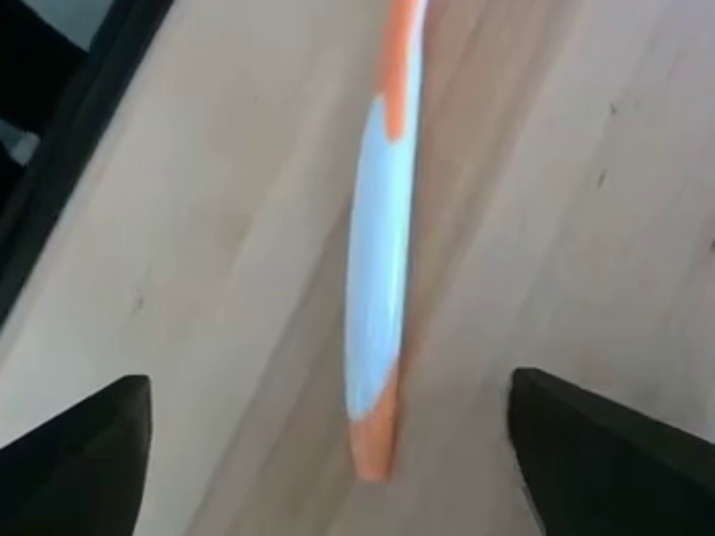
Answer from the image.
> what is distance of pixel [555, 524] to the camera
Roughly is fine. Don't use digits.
Ten centimetres.
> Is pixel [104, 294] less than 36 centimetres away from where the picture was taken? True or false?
True.
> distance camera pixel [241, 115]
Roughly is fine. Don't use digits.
Fifteen centimetres.
